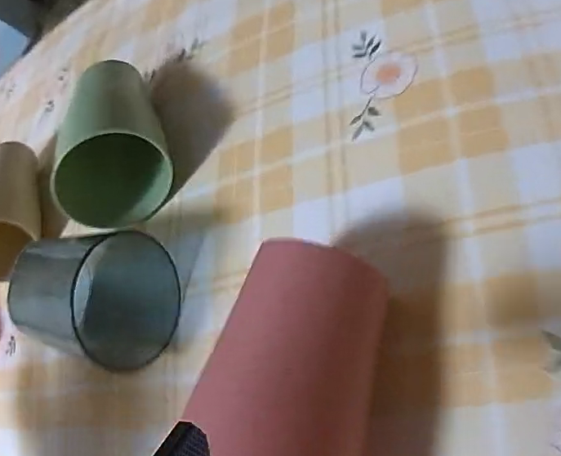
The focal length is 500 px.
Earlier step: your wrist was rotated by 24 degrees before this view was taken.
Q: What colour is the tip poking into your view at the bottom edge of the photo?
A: Black
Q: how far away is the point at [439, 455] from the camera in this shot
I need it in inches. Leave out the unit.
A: 6.7
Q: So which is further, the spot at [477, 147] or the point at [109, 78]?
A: point at [109, 78]
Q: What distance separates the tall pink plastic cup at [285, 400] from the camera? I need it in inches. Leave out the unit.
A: 6.0
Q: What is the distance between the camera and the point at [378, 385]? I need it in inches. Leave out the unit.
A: 7.6
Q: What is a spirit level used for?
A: A spirit level is used to check whether a surface is perfectly horizontal or vertical.
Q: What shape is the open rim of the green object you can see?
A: Round
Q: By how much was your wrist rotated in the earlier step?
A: 24 degrees
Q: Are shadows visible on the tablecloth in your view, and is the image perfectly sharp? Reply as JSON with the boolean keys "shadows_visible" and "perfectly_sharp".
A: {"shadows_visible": true, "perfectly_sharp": false}
